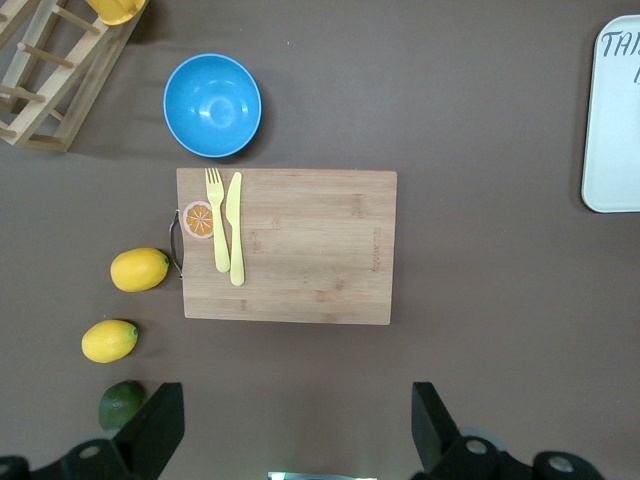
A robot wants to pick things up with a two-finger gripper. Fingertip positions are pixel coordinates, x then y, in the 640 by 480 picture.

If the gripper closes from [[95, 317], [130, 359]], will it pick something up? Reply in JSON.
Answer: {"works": true}

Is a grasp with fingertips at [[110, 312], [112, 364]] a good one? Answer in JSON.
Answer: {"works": true}

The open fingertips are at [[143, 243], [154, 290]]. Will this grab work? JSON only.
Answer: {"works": true}

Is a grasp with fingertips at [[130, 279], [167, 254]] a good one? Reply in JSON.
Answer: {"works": false, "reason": "finger_hits_object"}

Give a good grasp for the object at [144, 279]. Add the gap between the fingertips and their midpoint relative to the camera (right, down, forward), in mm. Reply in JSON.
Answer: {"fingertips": [[129, 243], [156, 291]], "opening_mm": 84, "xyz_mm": [-276, 36, 591]}

